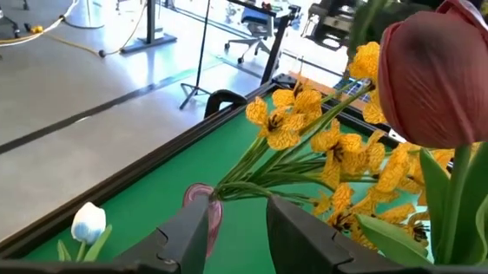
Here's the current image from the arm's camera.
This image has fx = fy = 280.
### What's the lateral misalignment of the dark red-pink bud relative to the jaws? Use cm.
right by 6.0

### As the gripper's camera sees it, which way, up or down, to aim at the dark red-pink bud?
up

